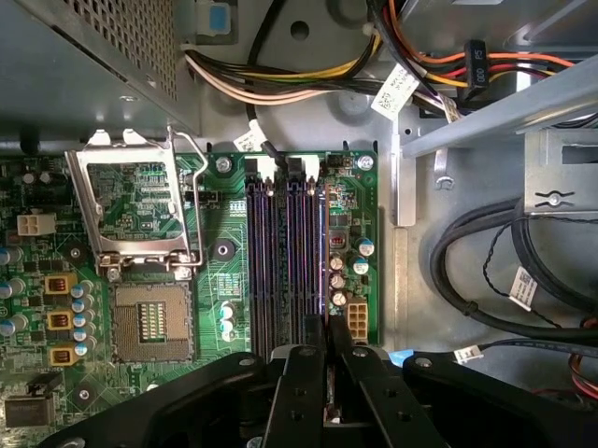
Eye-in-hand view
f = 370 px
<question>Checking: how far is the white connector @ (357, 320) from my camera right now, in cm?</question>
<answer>18.5cm</answer>
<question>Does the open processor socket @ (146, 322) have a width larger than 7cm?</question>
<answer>no</answer>
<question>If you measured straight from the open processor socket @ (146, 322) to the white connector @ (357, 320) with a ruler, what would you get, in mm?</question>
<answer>109mm</answer>
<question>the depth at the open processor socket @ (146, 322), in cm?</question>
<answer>19.0cm</answer>
